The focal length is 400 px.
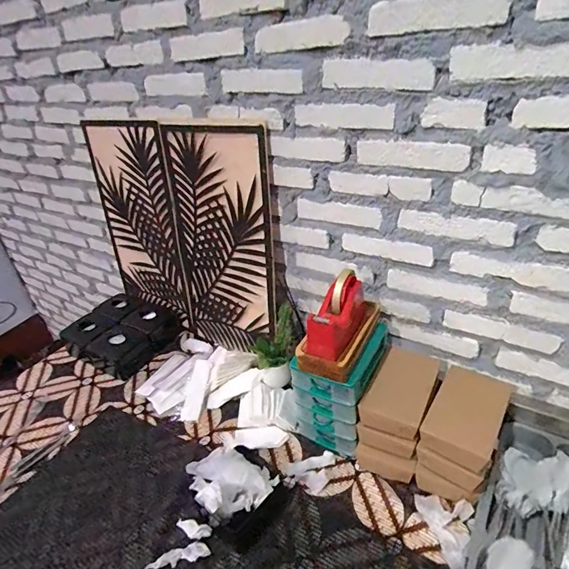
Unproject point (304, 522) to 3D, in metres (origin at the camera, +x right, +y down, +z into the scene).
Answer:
(0.035, 0.426, 0.715)

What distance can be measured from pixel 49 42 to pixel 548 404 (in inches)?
56.34

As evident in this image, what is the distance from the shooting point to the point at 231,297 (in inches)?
41.70

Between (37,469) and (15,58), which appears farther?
(15,58)

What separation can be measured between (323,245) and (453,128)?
35.0cm

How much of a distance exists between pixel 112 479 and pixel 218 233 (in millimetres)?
597

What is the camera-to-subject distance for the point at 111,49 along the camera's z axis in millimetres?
919

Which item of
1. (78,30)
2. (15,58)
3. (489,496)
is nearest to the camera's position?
(489,496)

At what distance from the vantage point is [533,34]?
51.8 centimetres

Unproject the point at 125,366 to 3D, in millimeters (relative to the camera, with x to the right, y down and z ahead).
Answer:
(-461, 238, 1156)

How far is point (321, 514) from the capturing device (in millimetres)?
728

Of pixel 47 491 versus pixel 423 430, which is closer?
pixel 423 430

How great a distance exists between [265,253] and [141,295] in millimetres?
569

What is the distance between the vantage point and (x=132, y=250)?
1.253 m

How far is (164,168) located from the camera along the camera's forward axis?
101.9 cm

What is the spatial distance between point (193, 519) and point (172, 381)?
1.244 ft

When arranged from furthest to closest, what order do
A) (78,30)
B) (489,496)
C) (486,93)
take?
(78,30)
(489,496)
(486,93)

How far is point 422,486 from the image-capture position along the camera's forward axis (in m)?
0.727

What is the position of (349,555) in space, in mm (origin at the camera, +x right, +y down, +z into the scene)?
(107, 448, 661)

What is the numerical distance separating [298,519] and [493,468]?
1.177 ft

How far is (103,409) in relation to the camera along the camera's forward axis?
0.999m

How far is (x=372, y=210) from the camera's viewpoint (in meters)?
0.772

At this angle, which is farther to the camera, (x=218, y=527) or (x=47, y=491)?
(x=47, y=491)
